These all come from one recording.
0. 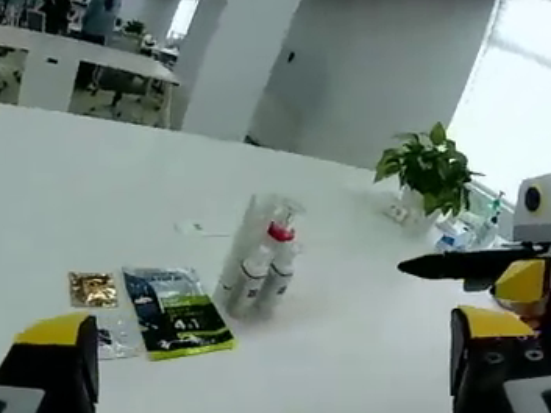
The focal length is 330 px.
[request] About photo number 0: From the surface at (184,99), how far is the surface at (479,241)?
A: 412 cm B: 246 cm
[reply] B
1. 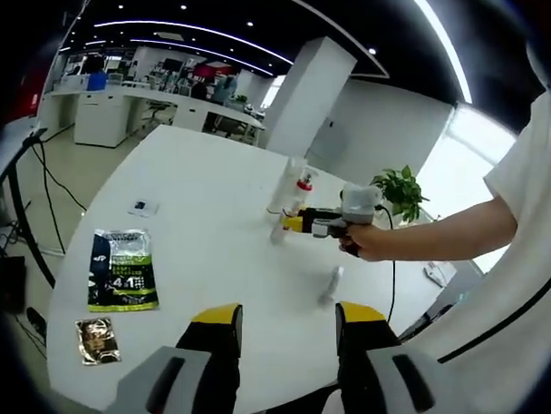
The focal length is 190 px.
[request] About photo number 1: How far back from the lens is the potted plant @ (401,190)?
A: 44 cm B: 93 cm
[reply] B
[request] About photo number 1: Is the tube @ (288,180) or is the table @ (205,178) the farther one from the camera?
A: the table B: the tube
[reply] A
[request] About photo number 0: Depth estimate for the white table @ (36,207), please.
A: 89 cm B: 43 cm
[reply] B
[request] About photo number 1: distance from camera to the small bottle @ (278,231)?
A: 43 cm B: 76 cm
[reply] A
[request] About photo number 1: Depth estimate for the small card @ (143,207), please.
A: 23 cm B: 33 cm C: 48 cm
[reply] B
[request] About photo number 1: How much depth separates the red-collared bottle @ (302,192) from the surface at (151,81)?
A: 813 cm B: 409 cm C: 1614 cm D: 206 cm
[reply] D
